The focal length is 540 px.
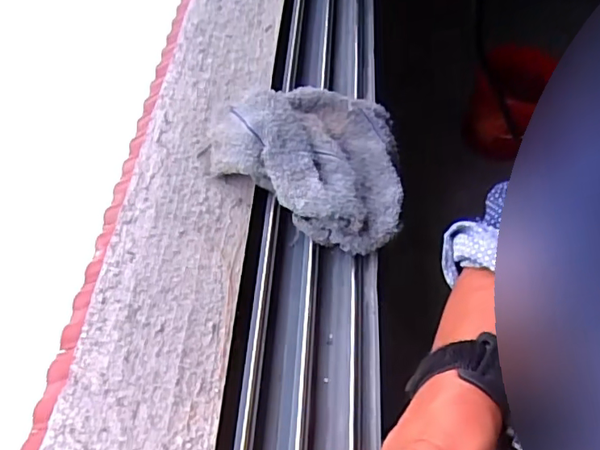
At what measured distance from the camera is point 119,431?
1.131ft

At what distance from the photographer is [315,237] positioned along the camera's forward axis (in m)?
0.401

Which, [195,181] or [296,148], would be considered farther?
[195,181]

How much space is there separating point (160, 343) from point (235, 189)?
14.8 centimetres

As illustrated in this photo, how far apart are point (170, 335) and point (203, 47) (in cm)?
34.6

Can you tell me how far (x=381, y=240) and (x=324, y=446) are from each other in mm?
148

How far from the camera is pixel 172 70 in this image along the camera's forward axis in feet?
1.849

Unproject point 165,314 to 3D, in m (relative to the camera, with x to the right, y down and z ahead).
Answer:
(-0.098, 0.066, 0.395)

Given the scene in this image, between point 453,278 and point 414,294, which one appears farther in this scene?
point 414,294

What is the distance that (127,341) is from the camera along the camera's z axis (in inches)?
15.06

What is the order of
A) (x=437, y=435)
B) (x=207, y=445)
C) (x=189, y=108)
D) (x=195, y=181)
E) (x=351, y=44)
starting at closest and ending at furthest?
(x=437, y=435) < (x=207, y=445) < (x=195, y=181) < (x=189, y=108) < (x=351, y=44)

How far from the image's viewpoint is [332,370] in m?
0.363

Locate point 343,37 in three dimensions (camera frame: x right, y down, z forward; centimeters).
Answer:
(7.4, -32.1, 92.1)

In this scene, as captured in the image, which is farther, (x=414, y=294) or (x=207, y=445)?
(x=414, y=294)

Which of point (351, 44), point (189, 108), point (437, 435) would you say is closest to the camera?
point (437, 435)

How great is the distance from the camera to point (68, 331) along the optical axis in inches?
60.49

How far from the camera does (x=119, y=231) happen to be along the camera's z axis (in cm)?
43.7

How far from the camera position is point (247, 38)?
60.8 centimetres

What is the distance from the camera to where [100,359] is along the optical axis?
0.374 meters

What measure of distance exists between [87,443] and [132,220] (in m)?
0.175

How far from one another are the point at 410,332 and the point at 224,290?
4.477ft

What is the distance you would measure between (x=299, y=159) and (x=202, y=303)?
0.129 meters

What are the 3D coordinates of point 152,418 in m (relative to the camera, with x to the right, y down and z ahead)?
(-0.096, 0.126, 0.352)
